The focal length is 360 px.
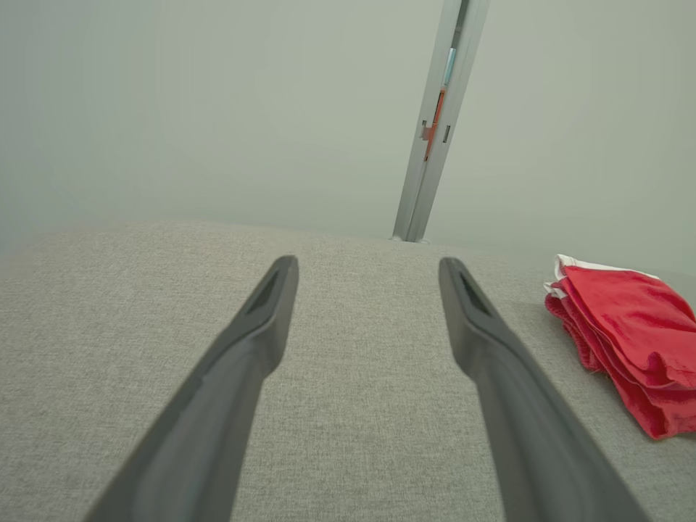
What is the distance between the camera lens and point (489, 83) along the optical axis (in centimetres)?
66.9

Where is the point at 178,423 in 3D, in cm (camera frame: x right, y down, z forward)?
(-2.9, 2.8, 6.1)

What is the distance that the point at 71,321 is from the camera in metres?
0.280

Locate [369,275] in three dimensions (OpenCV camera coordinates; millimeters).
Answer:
(25, 16, 389)

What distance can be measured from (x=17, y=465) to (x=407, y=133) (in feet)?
2.328

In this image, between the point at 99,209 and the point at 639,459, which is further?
the point at 99,209

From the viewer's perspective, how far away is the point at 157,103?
66.6 cm

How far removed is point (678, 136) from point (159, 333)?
1.051m

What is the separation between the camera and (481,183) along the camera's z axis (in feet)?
2.527

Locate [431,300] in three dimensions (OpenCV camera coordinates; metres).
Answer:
(0.086, 0.040, 0.363)

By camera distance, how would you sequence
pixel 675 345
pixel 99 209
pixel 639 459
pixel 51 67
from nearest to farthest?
pixel 639 459
pixel 675 345
pixel 51 67
pixel 99 209

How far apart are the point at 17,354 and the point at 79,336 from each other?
38 millimetres

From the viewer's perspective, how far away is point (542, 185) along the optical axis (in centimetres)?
77.7

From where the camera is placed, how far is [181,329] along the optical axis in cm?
28.5

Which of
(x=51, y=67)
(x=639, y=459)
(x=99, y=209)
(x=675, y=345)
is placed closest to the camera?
(x=639, y=459)

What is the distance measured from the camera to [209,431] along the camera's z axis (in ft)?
0.206

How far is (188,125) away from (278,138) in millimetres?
177

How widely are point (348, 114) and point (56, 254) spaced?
528mm

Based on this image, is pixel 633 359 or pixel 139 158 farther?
pixel 139 158

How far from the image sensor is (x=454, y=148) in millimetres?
730

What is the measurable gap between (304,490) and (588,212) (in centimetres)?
89.4

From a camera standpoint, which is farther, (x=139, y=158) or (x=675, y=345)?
(x=139, y=158)

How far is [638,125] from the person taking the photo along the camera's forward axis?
2.357 ft
